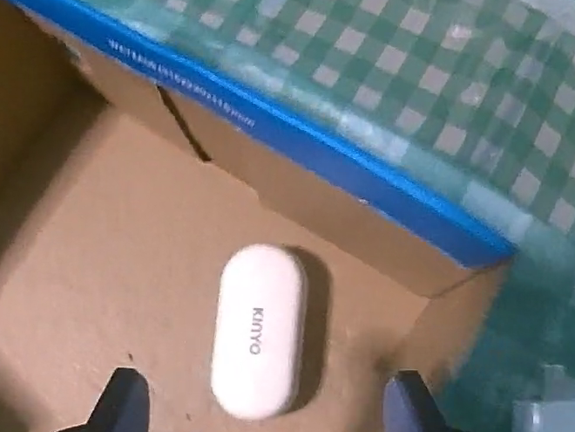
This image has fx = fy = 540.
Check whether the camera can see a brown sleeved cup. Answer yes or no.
no
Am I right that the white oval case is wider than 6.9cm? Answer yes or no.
no
